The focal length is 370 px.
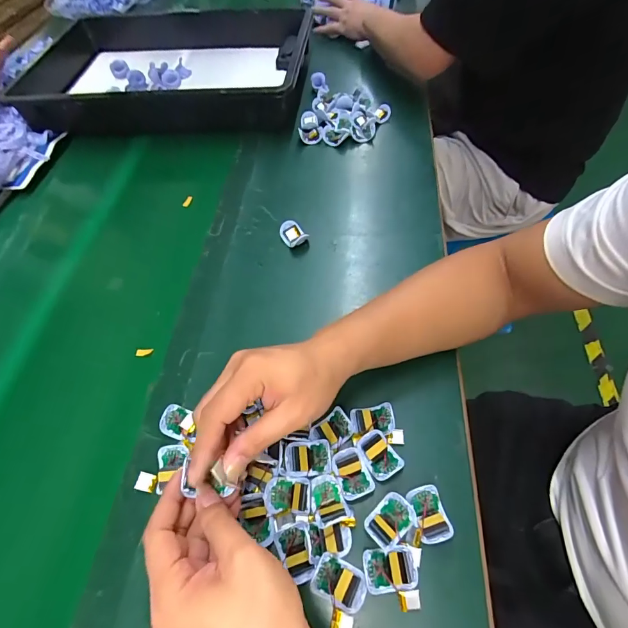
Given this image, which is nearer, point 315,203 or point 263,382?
point 263,382

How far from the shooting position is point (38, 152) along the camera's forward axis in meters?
0.693

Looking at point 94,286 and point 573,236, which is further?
point 94,286

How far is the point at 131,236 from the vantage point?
77.6 centimetres

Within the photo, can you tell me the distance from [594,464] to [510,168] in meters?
0.619

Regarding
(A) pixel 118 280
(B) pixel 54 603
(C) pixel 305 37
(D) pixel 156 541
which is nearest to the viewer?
(D) pixel 156 541

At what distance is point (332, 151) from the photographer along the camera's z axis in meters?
0.642

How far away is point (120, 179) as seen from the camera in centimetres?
74.9

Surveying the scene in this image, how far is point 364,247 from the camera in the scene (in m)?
0.509

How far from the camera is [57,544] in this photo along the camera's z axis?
531mm

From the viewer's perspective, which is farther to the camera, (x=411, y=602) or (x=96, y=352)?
(x=96, y=352)

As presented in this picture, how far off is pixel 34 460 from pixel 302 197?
1.955 ft

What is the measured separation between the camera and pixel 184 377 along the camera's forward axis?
0.423 m

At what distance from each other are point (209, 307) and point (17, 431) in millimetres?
419

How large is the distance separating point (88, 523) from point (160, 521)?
438mm

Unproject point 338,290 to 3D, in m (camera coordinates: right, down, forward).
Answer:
(0.032, -0.030, 0.478)

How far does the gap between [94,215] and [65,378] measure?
1.105 feet

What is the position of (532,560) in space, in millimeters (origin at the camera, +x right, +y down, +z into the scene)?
(250, 281, 423)

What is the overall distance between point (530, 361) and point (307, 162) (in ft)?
3.935

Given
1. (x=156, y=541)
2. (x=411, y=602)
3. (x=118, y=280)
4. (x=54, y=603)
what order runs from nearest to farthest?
(x=156, y=541) < (x=411, y=602) < (x=54, y=603) < (x=118, y=280)

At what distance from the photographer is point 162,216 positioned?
2.518 feet

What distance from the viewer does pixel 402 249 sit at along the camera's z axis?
0.501 metres

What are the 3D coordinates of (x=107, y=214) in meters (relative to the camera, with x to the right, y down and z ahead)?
(-0.417, -0.202, 0.752)
